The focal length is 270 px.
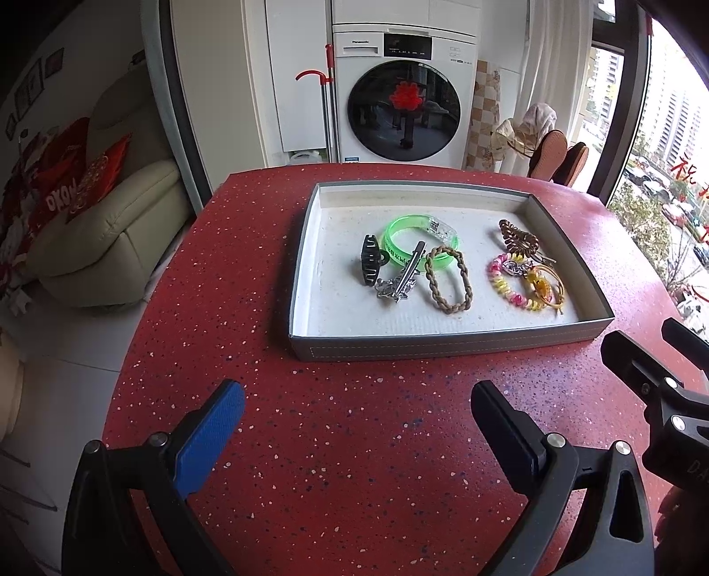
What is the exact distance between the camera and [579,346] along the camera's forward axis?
193mm

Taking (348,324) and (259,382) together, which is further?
(348,324)

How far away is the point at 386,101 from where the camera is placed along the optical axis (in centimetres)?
90.3

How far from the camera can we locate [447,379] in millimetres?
186

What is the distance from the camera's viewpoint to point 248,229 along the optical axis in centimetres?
30.6

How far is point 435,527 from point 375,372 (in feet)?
0.39

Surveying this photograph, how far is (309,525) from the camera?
0.13 m

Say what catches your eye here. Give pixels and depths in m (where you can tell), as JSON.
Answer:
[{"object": "silver hair clip", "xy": [399, 284], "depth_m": 0.222}, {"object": "pink-yellow coil bracelet", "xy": [514, 284]}, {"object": "green bangle", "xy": [401, 231]}, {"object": "cream sofa", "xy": [102, 231]}, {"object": "brown coil tie", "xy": [516, 237]}, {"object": "red speckled table", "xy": [337, 443], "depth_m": 0.161}]

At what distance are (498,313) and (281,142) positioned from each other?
3.969 feet

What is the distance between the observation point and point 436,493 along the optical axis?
0.14 metres

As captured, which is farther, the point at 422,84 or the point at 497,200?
the point at 422,84

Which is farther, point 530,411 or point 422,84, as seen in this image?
point 422,84

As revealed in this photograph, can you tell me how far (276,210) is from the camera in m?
0.33

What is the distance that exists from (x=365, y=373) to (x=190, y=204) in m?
1.22

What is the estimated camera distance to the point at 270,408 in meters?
0.18

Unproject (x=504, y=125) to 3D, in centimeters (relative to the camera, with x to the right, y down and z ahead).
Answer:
(56.3, -67.8, 77.1)

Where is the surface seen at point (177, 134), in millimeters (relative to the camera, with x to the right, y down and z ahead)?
(-662, -617, 699)

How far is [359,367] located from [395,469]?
78 mm
